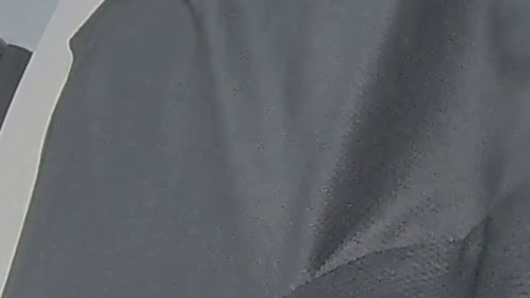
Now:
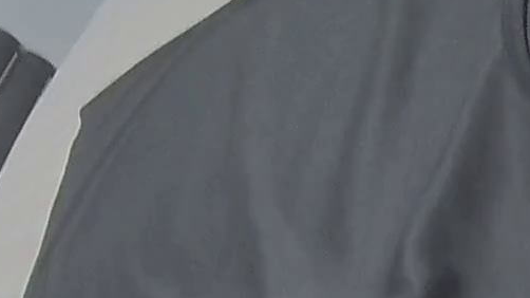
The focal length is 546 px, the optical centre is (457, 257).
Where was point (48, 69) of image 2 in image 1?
[27, 54]
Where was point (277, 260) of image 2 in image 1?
[243, 178]
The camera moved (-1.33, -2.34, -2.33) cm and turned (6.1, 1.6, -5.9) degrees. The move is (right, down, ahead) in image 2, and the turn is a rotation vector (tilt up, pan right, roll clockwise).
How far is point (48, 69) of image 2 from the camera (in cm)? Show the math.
Match in image 1: (27, 54)
Lens distortion: too large to triangulate
Depth by eye ≈ 193.0 cm
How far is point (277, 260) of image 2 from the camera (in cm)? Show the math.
Match in image 1: (243, 178)
Lens distortion: too large to triangulate
Depth by eye ≈ 27.5 cm
